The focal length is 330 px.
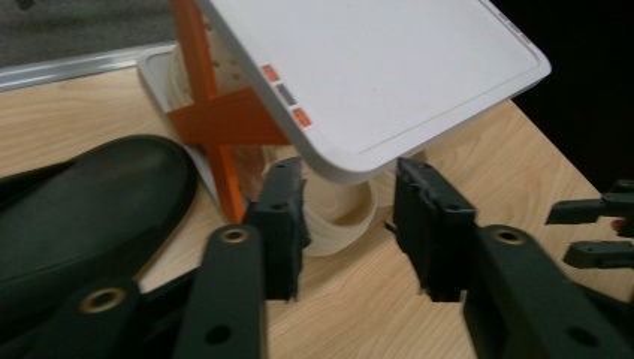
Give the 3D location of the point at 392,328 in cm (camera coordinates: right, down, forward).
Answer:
(6.7, 13.2, 28.8)

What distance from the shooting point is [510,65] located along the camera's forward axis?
0.754 feet

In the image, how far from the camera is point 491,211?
0.41m

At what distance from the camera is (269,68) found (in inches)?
5.83

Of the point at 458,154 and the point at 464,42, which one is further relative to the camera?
the point at 458,154

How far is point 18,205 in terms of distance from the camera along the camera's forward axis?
0.708ft

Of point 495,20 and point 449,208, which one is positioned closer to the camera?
point 449,208

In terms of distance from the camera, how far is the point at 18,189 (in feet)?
0.72

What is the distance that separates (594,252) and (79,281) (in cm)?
36.4

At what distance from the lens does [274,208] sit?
3.10 inches

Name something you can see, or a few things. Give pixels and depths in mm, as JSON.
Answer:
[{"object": "orange brace", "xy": [217, 118], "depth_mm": 206}]

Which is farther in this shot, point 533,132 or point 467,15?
point 533,132

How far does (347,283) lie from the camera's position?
0.29 m

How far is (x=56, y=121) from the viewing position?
0.913ft

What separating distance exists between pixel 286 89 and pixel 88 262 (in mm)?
176

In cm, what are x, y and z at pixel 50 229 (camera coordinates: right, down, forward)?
(-17.7, 3.3, 21.4)

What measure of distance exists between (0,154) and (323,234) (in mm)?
259

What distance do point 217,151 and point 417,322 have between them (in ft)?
0.77
